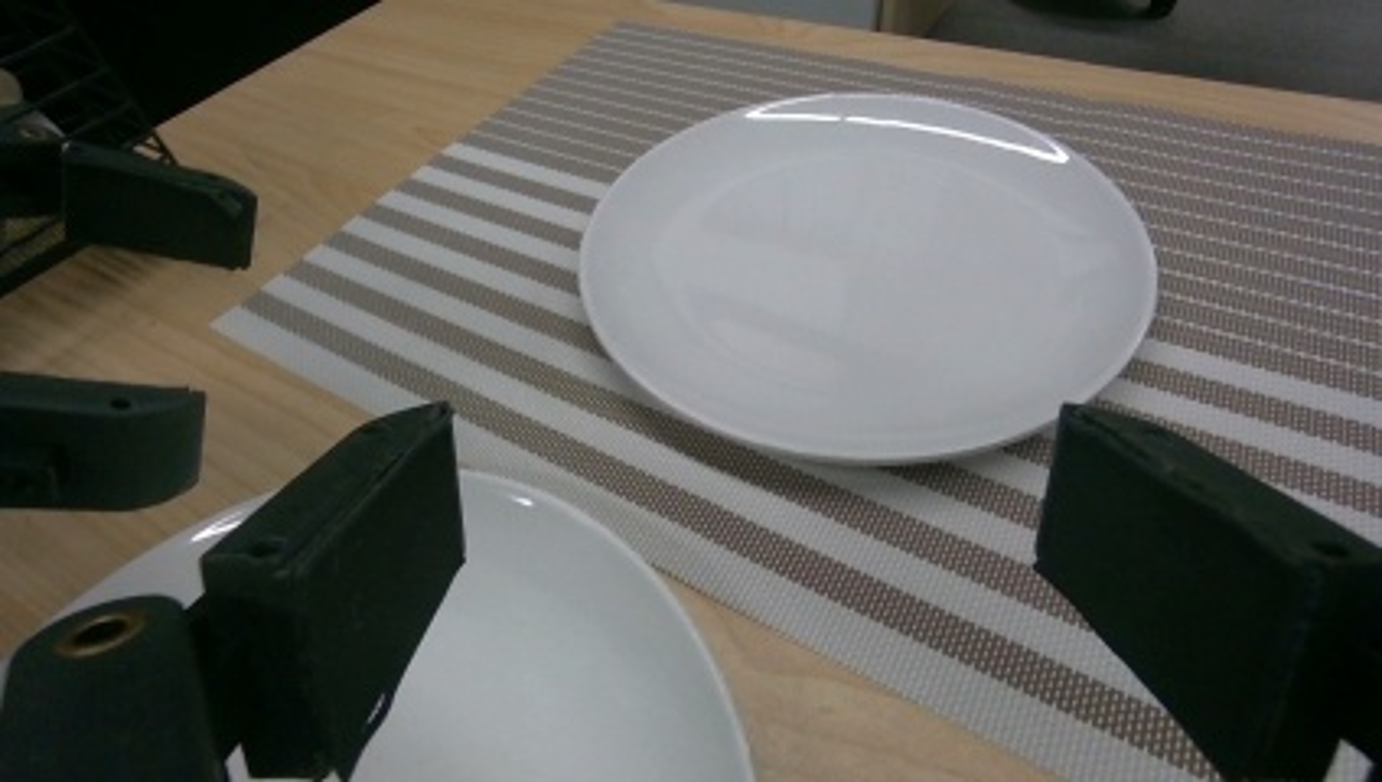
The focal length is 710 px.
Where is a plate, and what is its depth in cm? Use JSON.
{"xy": [871, 265], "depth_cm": 26.8}
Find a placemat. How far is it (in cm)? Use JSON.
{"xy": [871, 558], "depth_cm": 19.8}
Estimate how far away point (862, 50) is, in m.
0.385
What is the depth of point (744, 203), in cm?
29.9
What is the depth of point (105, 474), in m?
0.117
